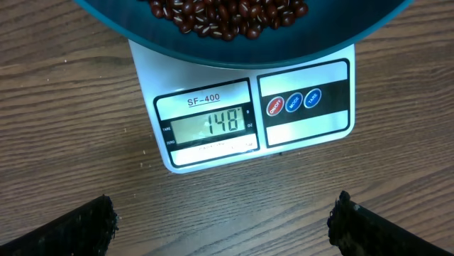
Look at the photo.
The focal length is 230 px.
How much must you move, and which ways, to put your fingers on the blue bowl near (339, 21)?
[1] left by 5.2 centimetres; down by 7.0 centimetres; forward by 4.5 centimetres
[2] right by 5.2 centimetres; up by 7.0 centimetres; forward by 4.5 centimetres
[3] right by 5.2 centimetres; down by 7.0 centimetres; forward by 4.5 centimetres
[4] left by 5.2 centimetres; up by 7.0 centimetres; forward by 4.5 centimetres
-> [2]
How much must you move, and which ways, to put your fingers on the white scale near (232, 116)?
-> right by 0.3 centimetres; up by 0.5 centimetres; forward by 8.7 centimetres
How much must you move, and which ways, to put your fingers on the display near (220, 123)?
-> left by 0.5 centimetres; up by 0.0 centimetres; forward by 8.5 centimetres
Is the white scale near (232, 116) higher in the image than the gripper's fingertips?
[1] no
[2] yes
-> [2]
